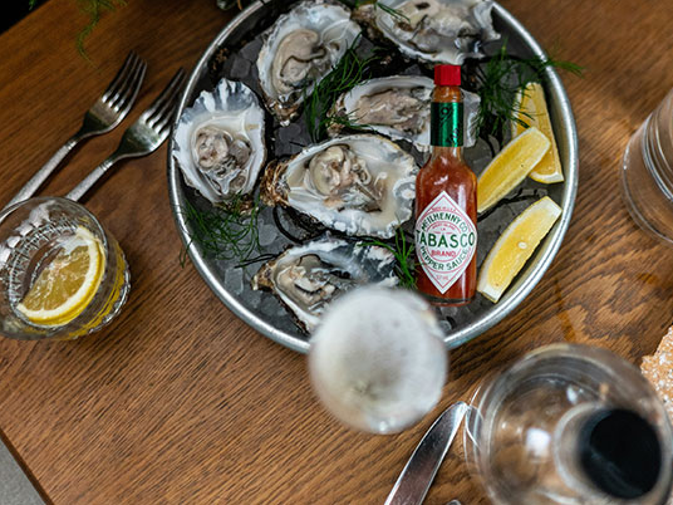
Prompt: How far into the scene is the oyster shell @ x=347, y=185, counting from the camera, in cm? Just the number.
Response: 52.6

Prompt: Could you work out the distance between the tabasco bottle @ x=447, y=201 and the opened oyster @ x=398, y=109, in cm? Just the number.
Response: 8.1

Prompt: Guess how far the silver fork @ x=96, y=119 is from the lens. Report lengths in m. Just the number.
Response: 0.539

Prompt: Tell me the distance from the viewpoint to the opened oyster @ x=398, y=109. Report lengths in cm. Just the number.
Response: 53.5

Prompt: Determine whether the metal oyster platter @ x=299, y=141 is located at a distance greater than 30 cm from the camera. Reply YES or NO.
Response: YES

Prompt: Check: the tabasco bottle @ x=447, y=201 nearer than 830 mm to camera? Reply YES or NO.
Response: YES

